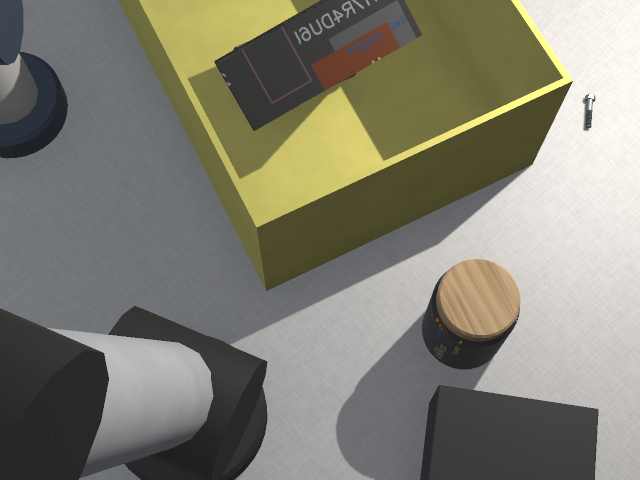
Could you estimate how far the box at pixel 313,54 is from the camera? Answer in m. -> Approximately 0.864 metres.
How far away from the viewer does the jar at pixel 470,313 sit? Answer in m. -> Approximately 0.836 metres.
How far does the camera sit from point 82,99? Answer in m. -> Approximately 1.030 metres.
distance camera point 404,224
Answer in m. -> Approximately 0.979 metres.
Estimate how far from the lens point 8,226 is. Answer in m. -> Approximately 0.980 metres.
Would you say point 445,355 is behind point 201,49, depth-wise, from the camera's view? (Y/N) -> N.
0.45 metres: is point 259,350 farther than that from the camera? (Y/N) -> Y.
